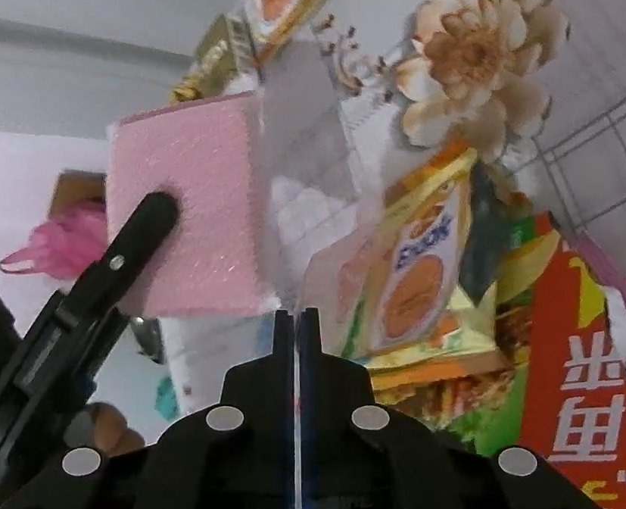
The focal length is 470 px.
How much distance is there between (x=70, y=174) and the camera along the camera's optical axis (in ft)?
3.867

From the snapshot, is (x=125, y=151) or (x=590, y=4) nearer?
(x=590, y=4)

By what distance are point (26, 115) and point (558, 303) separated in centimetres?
121.0

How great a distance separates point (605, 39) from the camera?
14.8 centimetres

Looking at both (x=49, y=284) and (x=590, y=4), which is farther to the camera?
(x=49, y=284)

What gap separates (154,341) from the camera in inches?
52.25

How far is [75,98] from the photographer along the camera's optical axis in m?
1.064

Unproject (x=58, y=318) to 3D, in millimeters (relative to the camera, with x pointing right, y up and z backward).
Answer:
(-99, -27, -162)

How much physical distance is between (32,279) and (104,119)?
65.2 centimetres

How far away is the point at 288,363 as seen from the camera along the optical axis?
10.7cm

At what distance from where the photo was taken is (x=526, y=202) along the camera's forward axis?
186 mm

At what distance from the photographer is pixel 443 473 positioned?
0.227 feet

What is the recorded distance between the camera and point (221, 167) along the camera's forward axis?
20.8 centimetres

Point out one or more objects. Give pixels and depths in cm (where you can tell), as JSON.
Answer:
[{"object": "clear plastic bag", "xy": [328, 260]}, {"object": "orange biscuit packet", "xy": [422, 275]}, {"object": "pink bag", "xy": [61, 245], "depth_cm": 119.0}, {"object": "red packet", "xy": [592, 359], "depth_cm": 11.7}]

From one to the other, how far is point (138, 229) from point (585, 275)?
17.9cm

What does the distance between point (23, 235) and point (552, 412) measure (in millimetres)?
1661

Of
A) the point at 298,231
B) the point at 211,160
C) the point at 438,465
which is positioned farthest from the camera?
the point at 298,231

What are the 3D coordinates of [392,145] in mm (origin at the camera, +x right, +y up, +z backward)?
(44, 59, -248)
